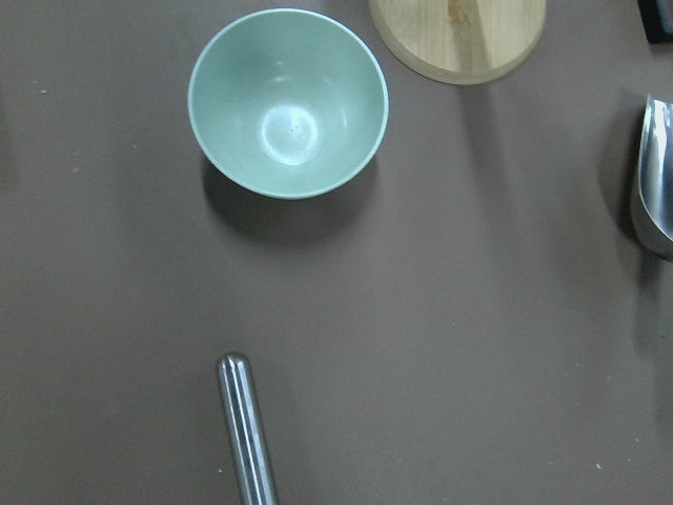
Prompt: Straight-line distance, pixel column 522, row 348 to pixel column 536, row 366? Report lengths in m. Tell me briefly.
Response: The distance separating pixel column 522, row 348 and pixel column 536, row 366 is roughly 0.017 m.

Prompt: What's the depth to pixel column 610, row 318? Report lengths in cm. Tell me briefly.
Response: In camera coordinates, pixel column 610, row 318 has a depth of 38.0 cm.

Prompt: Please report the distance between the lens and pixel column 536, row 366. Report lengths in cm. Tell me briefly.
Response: From where the picture was taken, pixel column 536, row 366 is about 37.0 cm away.

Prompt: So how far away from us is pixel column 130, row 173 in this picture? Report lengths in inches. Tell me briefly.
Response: Relative to the camera, pixel column 130, row 173 sits at a depth of 14.5 in.

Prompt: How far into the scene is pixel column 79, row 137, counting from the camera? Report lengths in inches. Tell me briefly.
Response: Looking through the camera, pixel column 79, row 137 is about 14.6 in away.

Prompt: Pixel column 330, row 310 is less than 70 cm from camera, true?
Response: yep

